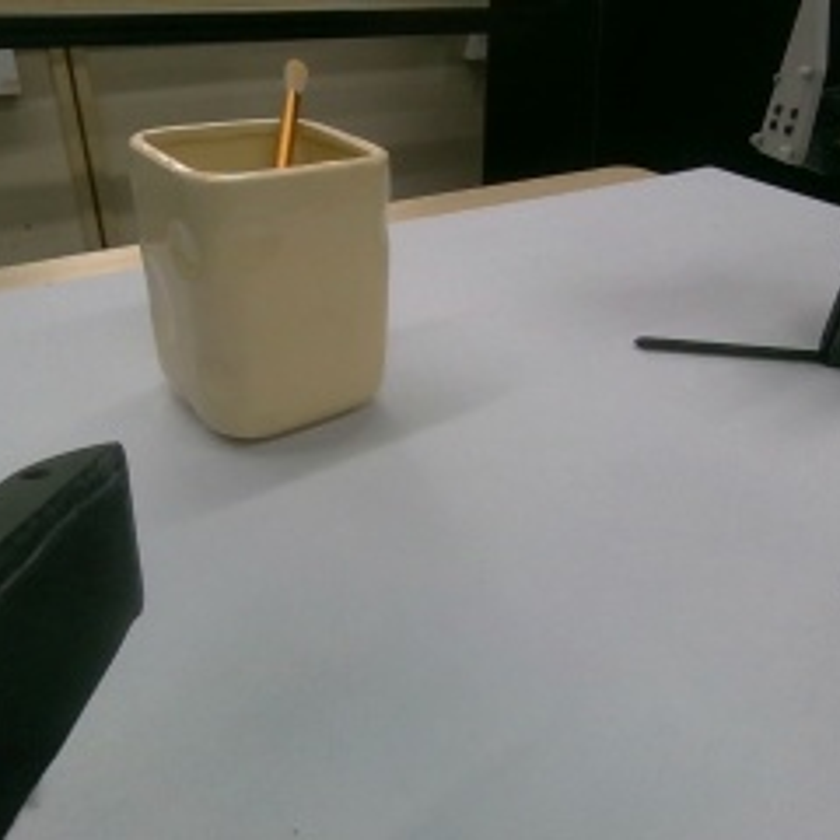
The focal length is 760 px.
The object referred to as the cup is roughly 13.7 cm long.
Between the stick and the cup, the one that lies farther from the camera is the stick.
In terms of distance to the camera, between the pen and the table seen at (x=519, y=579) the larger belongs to the pen.
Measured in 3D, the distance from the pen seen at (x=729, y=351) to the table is 21.5 cm.
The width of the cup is 9.4 cm.
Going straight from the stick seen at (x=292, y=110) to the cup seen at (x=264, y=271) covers 9.5 cm.
